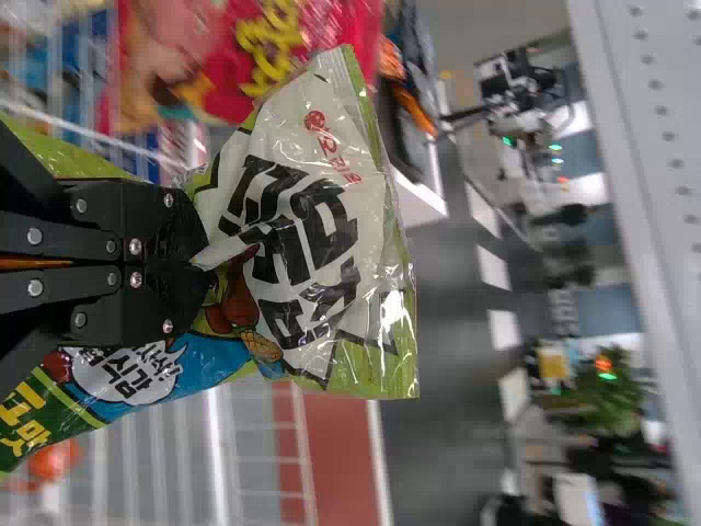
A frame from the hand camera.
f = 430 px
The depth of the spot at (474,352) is 171.1in.
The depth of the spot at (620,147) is 9.8in.
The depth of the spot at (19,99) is 16.2in.
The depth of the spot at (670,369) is 8.7in.
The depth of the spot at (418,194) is 79.9in.
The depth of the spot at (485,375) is 177.5in.
